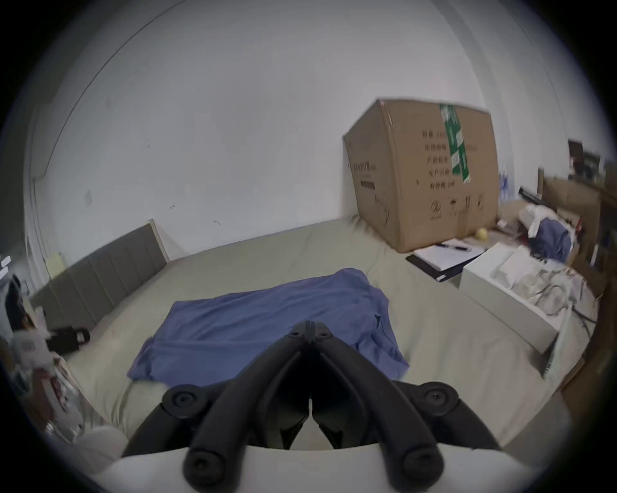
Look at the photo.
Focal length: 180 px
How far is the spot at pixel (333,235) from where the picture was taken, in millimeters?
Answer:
The camera is 870 millimeters from the spot at pixel (333,235).
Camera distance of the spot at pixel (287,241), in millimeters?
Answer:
It's about 938 millimeters away.
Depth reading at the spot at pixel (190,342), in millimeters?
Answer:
Its depth is about 366 millimeters.
